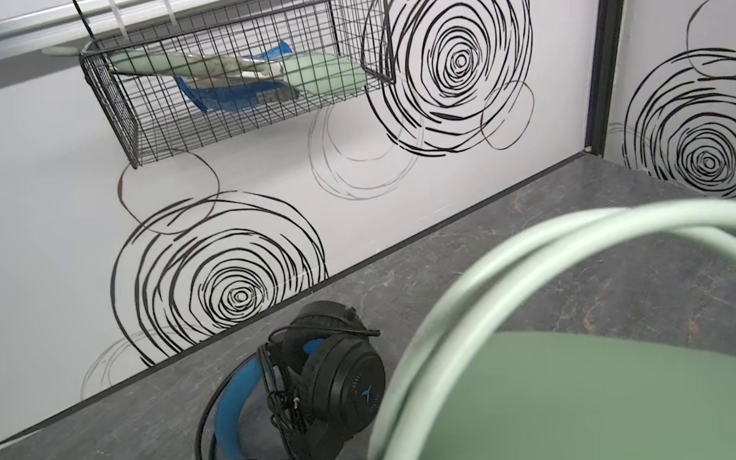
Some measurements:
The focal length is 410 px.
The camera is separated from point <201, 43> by 482 millimeters.
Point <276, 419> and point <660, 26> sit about 815 millimeters from each other.
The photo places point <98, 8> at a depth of 429 millimeters.
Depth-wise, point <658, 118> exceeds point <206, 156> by 156 millimeters.
